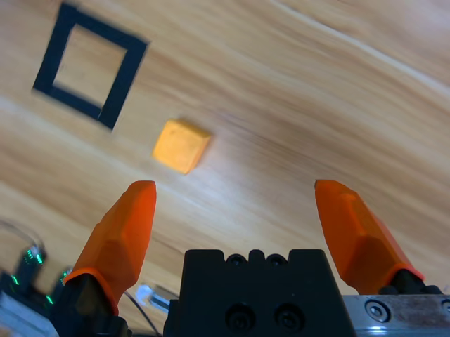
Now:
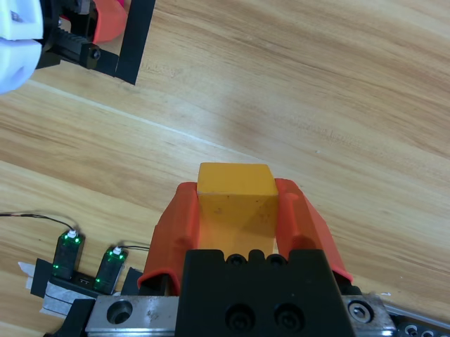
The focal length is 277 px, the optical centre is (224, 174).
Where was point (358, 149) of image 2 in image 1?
[302, 218]
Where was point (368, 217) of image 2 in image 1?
hidden
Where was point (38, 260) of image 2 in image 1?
[0, 270]
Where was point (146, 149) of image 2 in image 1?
[114, 186]
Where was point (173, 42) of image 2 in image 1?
[150, 102]
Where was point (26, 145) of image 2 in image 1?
[13, 166]
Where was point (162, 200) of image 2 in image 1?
hidden
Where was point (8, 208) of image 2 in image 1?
out of view
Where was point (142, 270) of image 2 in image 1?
hidden
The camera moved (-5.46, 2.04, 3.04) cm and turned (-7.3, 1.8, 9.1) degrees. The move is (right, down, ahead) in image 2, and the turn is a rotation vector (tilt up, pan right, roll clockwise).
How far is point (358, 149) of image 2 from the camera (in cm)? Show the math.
In image 1: (302, 218)
Lens distortion: small
Without the rotation = (302, 218) rotated by (7.3, -1.8, -9.1) degrees = (295, 170)
Parallax in x = 295 − 358 = -63 px
Pixels from centre = 295 − 224 = 71 px
Depth = (focal length × move right − pixels from centre × move ahead) ÷ parallax = (277 × (-5.46) − 71 × 3.04) ÷ (-63) = (-1512.42 − 215.84) ÷ (-63) = -1728.26 ÷ (-63) = 27.4 cm
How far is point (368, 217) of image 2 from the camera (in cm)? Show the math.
In image 1: hidden, so can't triangulate
Depth by eye ≈ 29.3 cm
